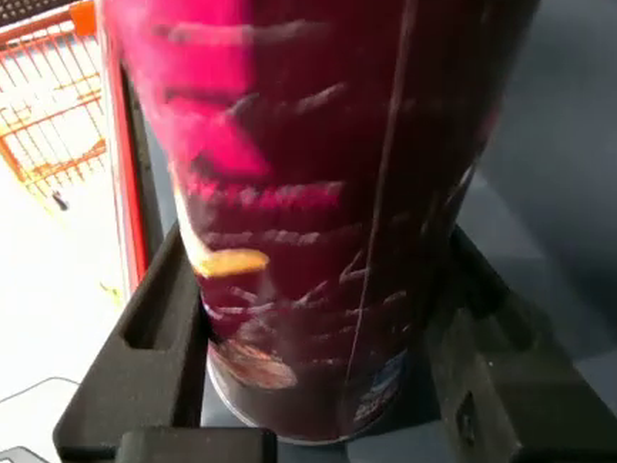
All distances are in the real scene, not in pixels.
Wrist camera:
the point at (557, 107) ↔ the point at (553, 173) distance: 4.4 centimeters
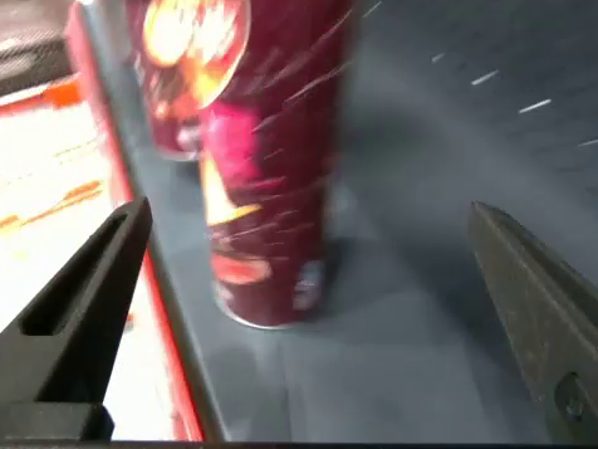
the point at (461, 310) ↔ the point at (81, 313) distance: 21.8 centimeters
